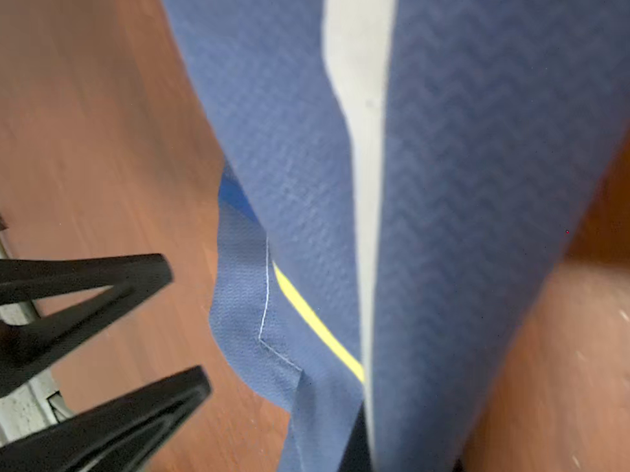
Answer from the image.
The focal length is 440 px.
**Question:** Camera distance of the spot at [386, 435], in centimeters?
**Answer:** 7.2 cm

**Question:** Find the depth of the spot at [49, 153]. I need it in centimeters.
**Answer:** 33.6 cm

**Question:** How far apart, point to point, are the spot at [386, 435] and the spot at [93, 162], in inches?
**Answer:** 10.5 in

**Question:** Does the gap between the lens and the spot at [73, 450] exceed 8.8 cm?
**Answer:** Yes

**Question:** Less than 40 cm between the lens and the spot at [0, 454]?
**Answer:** Yes

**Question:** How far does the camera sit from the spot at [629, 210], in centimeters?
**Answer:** 8.3 cm

